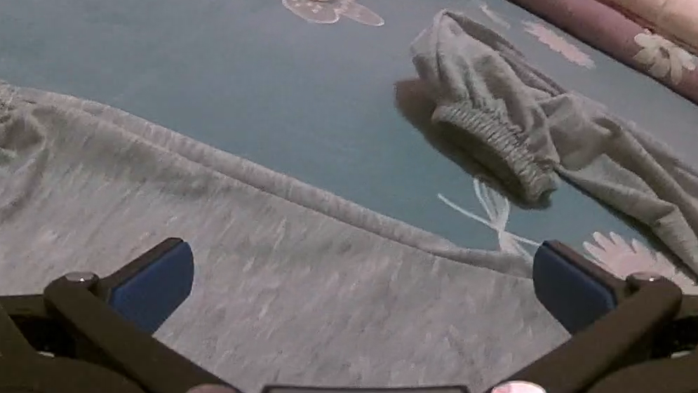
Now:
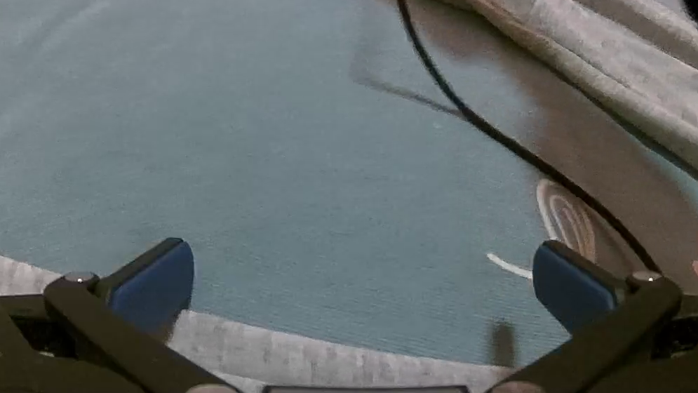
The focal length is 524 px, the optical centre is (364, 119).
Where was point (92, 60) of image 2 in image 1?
[203, 57]
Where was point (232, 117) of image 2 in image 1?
[292, 104]
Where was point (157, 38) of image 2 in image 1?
[243, 55]
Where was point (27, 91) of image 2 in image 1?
[162, 63]
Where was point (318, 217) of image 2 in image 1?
[341, 158]
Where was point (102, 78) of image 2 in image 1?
[210, 68]
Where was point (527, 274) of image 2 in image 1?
[462, 211]
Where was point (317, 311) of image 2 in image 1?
[338, 195]
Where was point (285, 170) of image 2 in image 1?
[323, 134]
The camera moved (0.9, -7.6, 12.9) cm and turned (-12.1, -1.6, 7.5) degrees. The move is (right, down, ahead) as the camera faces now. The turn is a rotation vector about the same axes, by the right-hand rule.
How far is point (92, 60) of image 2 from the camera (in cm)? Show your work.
Match in image 1: (203, 57)
Lens distortion: too large to triangulate
Depth ≈ 21.2 cm
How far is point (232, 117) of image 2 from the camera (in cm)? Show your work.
Match in image 1: (292, 104)
Lens distortion: small
Corrected for the turn = (292, 104) rotated by (12.1, 1.6, -7.5) degrees = (296, 0)
Parallax in y = 0 − 117 = -117 px
Pixels from centre = 0 − 119 = -119 px
Depth = (focal length × move down − pixels from centre × move ahead) ÷ parallax = (524 × (-7.6) − (-119) × 12.9) ÷ (-117) = (-3982.4 − (-1535.1)) ÷ (-117) = -2447.3 ÷ (-117) = 20.9 cm
